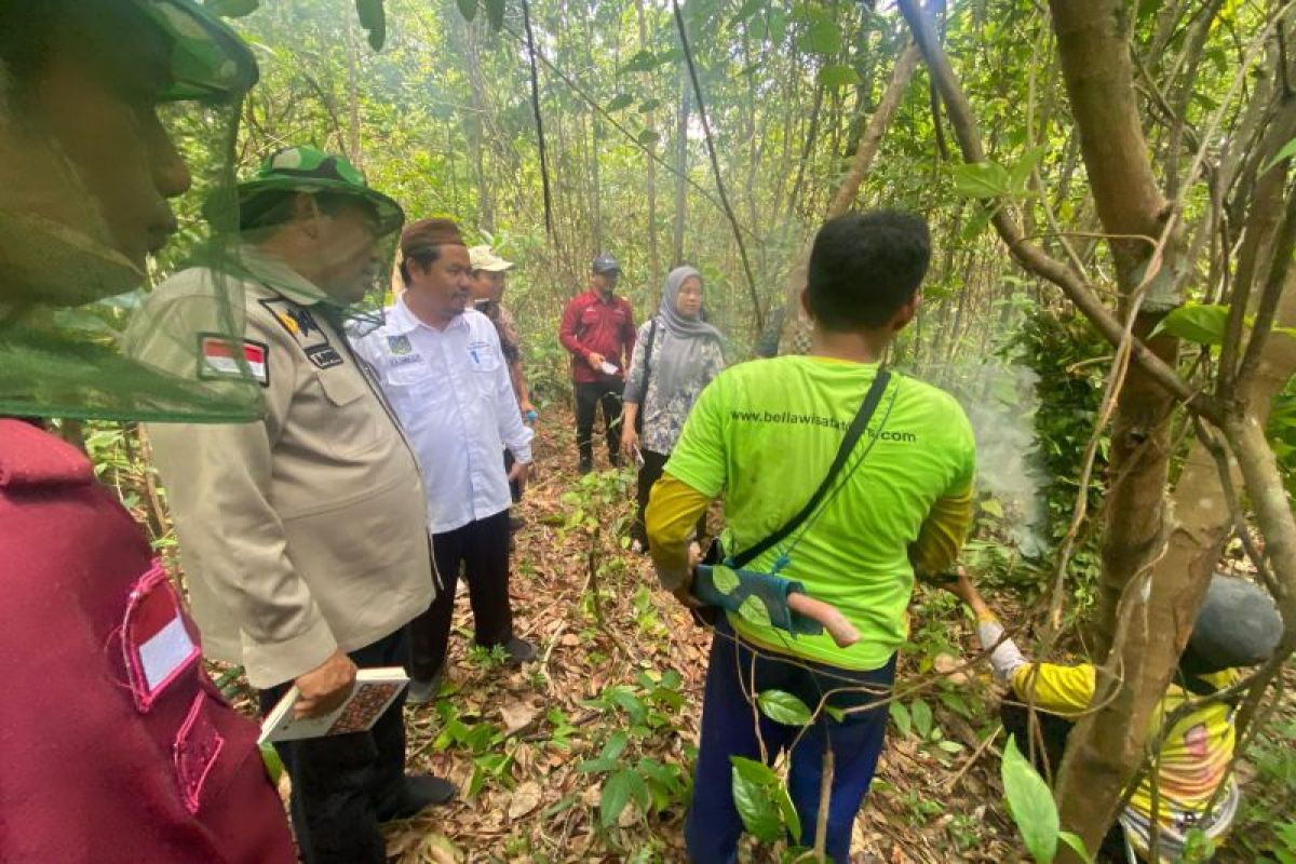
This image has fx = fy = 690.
What's the range from the camera to the dark trousers near (481, 592), in centimeters?

The camera is 224 centimetres from the dark trousers near (481, 592).

Would a 28 centimetres slot accommodate the green mosquito net hat near (315, 215) widthwise?

No

